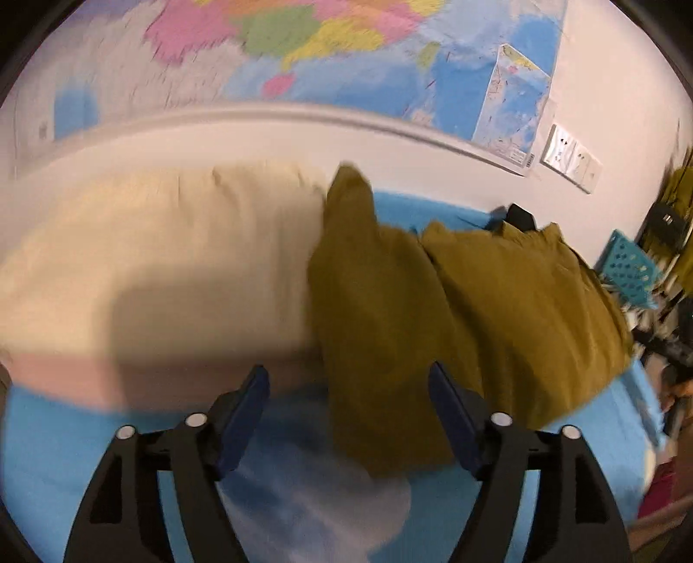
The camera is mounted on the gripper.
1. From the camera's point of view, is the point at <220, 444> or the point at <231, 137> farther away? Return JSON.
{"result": "point at <231, 137>"}
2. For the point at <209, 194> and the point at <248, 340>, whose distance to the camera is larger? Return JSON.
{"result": "point at <209, 194>"}
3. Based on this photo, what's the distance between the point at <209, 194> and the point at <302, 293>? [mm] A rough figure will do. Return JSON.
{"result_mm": 148}
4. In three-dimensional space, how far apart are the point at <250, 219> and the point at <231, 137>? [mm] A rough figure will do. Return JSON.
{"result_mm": 173}
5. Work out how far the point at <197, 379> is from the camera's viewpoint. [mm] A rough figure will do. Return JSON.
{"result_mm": 144}
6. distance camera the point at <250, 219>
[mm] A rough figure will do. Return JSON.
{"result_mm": 187}
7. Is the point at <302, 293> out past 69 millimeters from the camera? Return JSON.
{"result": true}
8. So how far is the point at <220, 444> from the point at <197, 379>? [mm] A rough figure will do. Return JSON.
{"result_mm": 99}
